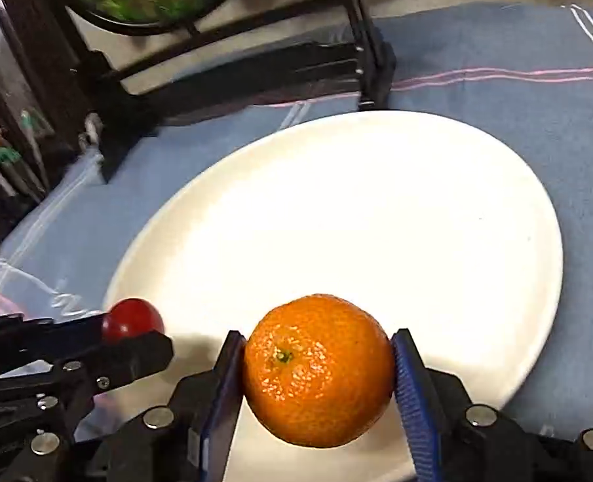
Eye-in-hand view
Quick check: how far is the surface at (x=280, y=243) from the surface at (x=291, y=59)?
=> Around 20.7 cm
Is it the case that the surface at (x=291, y=59) lies farther from the camera than the surface at (x=116, y=147)? Return a boolean.
=> False
For this photo, is the surface at (x=223, y=261) or the surface at (x=145, y=97) closer to the camera?
=> The surface at (x=223, y=261)
How far into the scene is the surface at (x=280, y=243), counting from the camera?
=> Around 25.2 cm
Compare the depth of the surface at (x=436, y=444) and the surface at (x=40, y=195). Which is farther?
=> The surface at (x=40, y=195)
Tell me the distance between the surface at (x=116, y=147) and the surface at (x=145, y=97).
=> Around 7.3 cm
Quick check: how far is the surface at (x=436, y=444) from the surface at (x=223, y=261)?
=> Around 20.9 cm
